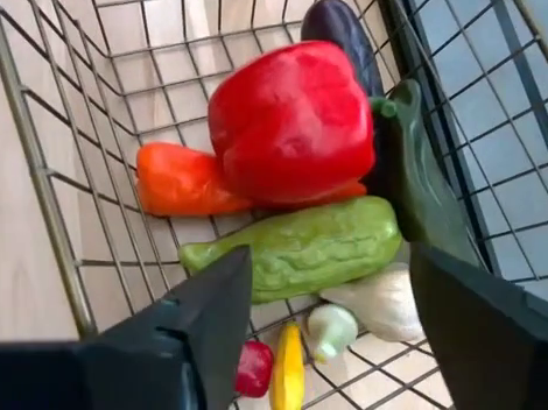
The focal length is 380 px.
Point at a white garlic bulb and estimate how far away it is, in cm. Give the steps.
Position in the image: (386, 308)
Edges: (363, 278), (387, 340)
Apparent size = √((387 - 363)² + (340 - 278)²) = 66 px
Real size ≈ 4.0 cm
Depth = focal length × real size / apparent size = 380 × 4.0 / 66 = 23.0 cm
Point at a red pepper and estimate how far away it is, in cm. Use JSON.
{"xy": [292, 119], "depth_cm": 17.4}
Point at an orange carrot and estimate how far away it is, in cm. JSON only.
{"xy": [181, 182], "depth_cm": 20.8}
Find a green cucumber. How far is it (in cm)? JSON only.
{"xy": [292, 249], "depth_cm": 20.6}
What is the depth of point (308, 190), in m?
0.185
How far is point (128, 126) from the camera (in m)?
0.249
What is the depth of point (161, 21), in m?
0.277
